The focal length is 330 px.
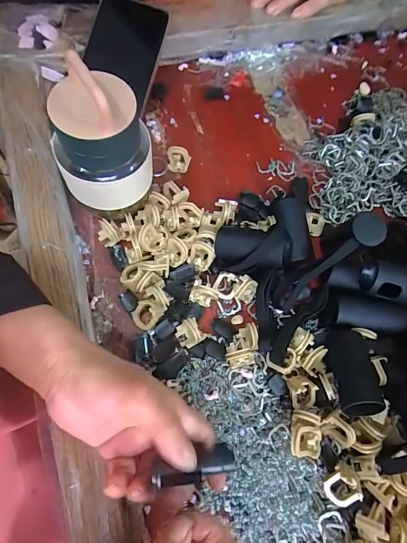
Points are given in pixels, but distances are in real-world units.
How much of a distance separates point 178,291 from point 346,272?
0.507 ft

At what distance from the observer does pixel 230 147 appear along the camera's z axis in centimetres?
36.0

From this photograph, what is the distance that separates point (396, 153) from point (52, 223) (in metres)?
0.359

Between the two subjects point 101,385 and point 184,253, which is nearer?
point 101,385

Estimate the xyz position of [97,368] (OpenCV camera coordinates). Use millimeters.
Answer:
(-62, 57, 195)

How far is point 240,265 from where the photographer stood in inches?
11.32

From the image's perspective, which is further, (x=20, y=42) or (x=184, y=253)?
(x=20, y=42)

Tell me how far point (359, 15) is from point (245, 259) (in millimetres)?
364

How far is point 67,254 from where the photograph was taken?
29.1 centimetres

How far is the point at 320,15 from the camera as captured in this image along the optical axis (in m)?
0.392

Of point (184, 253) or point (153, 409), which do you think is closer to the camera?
point (153, 409)

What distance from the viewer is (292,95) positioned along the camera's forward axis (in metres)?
0.396

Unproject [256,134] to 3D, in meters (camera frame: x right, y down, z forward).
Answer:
(0.060, -0.155, 0.376)

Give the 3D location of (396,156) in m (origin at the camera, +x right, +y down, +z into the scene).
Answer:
(0.207, -0.123, 0.354)

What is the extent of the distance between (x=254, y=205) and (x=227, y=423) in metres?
0.207

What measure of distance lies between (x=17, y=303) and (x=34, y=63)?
0.288 meters

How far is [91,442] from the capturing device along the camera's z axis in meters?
0.222

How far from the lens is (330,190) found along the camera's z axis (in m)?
0.349

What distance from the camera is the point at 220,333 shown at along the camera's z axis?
293 millimetres

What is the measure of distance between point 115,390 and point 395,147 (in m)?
0.372

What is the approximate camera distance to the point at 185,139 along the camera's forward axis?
36.2 cm

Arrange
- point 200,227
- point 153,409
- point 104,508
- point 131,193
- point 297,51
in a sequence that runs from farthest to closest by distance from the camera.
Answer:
point 297,51 → point 200,227 → point 131,193 → point 104,508 → point 153,409

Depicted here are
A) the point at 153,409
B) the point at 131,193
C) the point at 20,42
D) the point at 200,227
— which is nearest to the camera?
the point at 153,409
